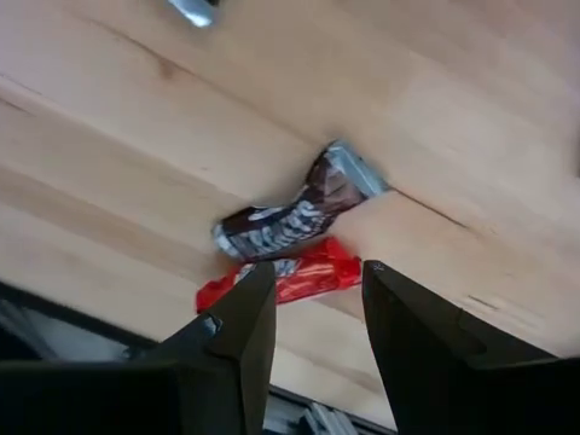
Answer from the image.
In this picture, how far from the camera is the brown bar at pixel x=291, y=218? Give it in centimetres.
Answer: 16.2 cm
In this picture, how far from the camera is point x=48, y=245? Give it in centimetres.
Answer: 21.8 cm
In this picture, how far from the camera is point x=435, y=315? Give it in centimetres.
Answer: 7.3 cm
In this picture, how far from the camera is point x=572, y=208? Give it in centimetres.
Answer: 15.9 cm
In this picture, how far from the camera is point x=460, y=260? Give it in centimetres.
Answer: 18.5 cm
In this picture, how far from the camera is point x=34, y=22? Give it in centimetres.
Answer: 14.2 cm
